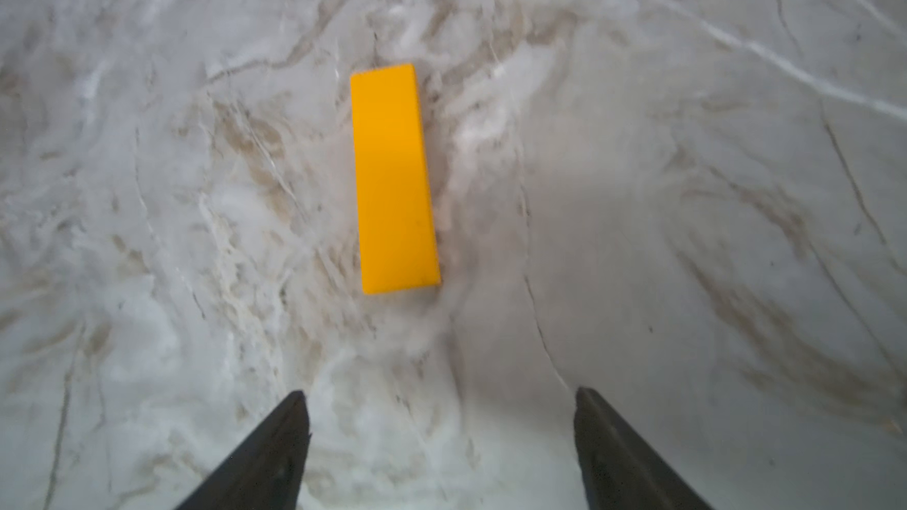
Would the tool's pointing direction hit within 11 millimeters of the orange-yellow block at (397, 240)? nope
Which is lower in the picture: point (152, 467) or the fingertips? In the picture, point (152, 467) appears lower than the fingertips.
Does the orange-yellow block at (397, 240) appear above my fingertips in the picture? Yep.
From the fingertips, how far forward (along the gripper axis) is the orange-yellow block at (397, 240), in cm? Projected onto the approach axis, the distance from the fingertips to the orange-yellow block at (397, 240) comes to 5.3 centimeters.
